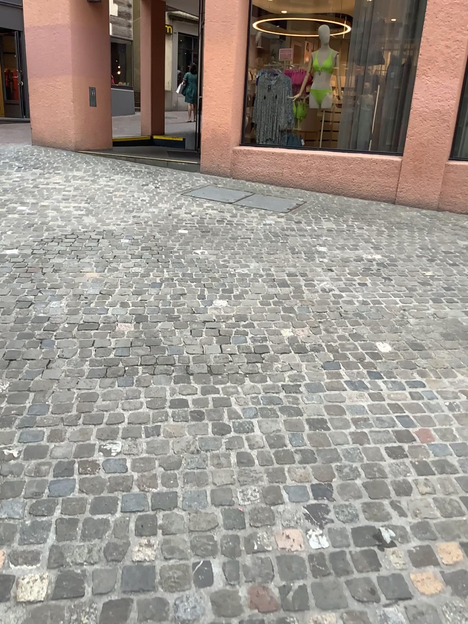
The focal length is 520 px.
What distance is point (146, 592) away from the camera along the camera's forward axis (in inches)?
62.6

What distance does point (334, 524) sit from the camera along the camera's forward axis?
185 centimetres

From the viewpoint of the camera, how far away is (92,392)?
253cm

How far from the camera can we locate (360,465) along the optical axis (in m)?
2.13

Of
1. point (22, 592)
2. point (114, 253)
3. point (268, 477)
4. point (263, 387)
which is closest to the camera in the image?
point (22, 592)

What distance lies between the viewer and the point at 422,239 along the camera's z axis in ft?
16.1

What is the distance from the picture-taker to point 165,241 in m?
4.61

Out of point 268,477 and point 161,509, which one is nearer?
point 161,509

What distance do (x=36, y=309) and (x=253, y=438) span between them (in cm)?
178

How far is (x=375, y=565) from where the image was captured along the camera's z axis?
1.71 metres

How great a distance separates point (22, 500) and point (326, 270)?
287 cm

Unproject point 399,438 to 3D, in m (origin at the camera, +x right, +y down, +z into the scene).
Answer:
(0.74, 0.59, 2.30)

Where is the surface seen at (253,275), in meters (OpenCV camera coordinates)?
(0.16, -0.23, 3.97)

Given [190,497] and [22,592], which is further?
[190,497]

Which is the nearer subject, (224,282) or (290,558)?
(290,558)

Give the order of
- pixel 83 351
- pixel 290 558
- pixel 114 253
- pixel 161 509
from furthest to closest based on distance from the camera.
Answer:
pixel 114 253, pixel 83 351, pixel 161 509, pixel 290 558

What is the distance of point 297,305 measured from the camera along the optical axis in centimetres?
353

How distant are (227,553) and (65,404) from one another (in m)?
1.10

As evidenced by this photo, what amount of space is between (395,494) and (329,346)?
3.80 feet

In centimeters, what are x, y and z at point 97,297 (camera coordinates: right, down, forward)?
(-92, -5, 350)

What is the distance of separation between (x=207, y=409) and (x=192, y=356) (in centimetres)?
50

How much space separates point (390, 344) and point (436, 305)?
0.73 m

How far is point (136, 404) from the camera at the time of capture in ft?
8.07
